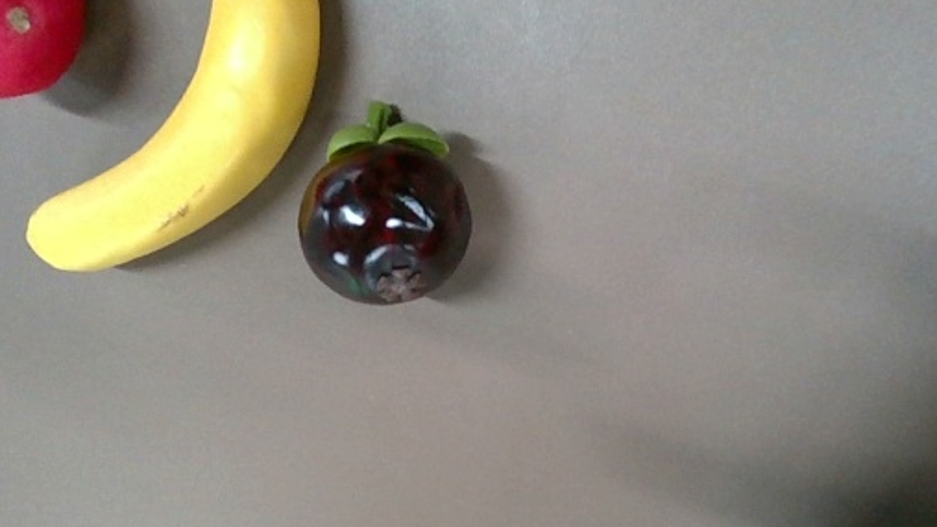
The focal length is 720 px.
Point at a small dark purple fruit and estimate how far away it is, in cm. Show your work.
Position in the image: (383, 222)
Edges: (300, 232), (469, 213)
Size in pixels = sqrt((469 - 300)^2 + (232 - 213)^2) = 170 px
Actual size: about 5.9 cm
Distance = focal length * actual size / size in pixels = 720 * 5.9 / 170 = 25.0 cm
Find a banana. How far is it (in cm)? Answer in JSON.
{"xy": [200, 126], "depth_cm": 26.1}
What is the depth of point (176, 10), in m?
0.290
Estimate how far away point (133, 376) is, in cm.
36.2
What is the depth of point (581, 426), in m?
0.298
